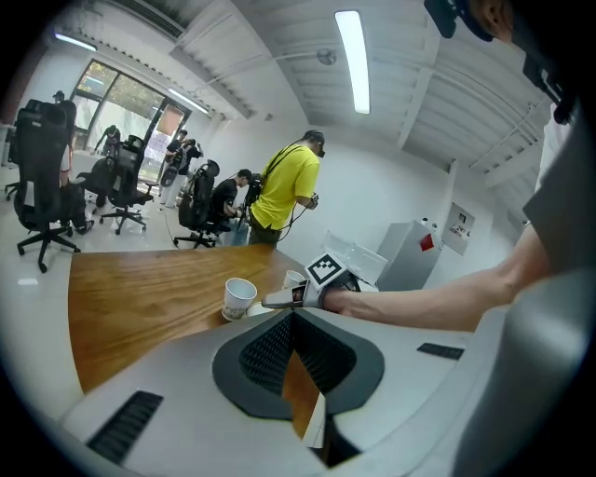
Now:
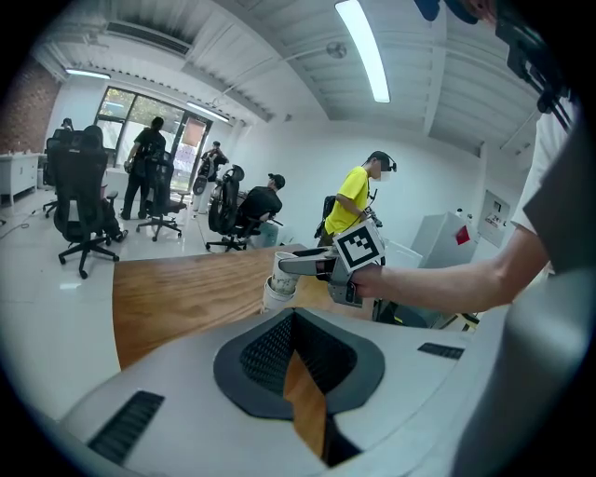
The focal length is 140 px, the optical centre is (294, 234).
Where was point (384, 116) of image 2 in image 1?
[361, 127]
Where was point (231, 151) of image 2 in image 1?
[206, 144]
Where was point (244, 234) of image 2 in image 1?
[215, 230]
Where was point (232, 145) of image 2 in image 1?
[208, 138]
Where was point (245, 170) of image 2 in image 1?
[220, 165]
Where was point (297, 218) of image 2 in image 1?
hidden
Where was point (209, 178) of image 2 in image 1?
[180, 170]
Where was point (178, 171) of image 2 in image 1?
[149, 160]
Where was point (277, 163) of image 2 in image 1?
[252, 161]
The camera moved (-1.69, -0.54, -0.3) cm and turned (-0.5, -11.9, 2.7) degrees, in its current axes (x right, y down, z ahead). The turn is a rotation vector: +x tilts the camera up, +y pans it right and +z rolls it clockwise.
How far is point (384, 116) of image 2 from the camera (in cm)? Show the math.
Same point in image 1: (361, 127)
Lens distortion: too large to triangulate
Depth by eye ≈ 163.0 cm
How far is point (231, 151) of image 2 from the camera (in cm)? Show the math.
Same point in image 1: (206, 144)
Lens distortion: too large to triangulate
Depth by eye ≈ 388.7 cm
